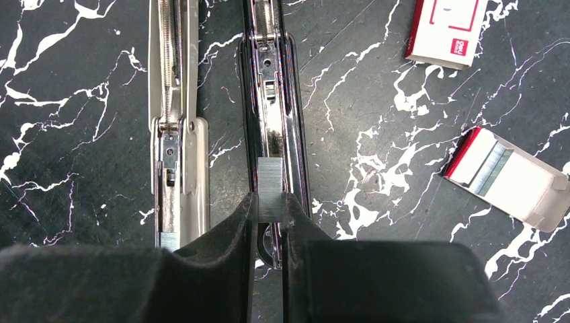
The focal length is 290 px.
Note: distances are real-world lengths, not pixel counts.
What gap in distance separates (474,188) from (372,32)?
0.123 meters

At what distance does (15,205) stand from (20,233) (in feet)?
0.068

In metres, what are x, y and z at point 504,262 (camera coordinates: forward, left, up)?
(0.205, -0.156, -0.070)

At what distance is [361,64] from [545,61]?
0.399 ft

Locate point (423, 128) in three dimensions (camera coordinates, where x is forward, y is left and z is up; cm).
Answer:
(19.6, -9.3, 2.4)

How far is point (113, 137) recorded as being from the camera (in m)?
0.199

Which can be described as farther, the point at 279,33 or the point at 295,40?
the point at 295,40

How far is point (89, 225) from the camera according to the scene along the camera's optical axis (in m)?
0.206

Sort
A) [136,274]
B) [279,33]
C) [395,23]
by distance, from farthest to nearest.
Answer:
[395,23] → [279,33] → [136,274]

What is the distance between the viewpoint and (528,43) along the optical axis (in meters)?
0.189

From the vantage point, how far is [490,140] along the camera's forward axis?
186 millimetres

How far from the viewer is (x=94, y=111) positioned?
19.7 centimetres

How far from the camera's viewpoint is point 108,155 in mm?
200

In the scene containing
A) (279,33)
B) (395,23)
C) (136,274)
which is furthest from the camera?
(395,23)

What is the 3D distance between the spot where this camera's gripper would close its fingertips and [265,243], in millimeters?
61

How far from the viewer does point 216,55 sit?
19.3 cm

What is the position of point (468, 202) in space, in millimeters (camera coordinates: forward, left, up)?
(201, -127, -27)

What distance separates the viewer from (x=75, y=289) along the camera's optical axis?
0.101 ft

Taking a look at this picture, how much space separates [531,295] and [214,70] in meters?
0.273

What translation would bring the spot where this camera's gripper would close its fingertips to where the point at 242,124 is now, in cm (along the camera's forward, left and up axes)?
(4.9, 2.1, 4.4)

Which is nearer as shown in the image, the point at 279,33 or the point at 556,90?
the point at 279,33

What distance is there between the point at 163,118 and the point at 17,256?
0.151 meters

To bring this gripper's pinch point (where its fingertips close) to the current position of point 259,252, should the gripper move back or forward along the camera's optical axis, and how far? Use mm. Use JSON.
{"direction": "forward", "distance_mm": 53}

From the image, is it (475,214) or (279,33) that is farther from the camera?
(475,214)

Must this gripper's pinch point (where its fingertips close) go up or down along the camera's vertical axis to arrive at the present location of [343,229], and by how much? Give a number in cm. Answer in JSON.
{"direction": "down", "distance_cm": 2.8}

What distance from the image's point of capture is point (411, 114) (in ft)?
0.640
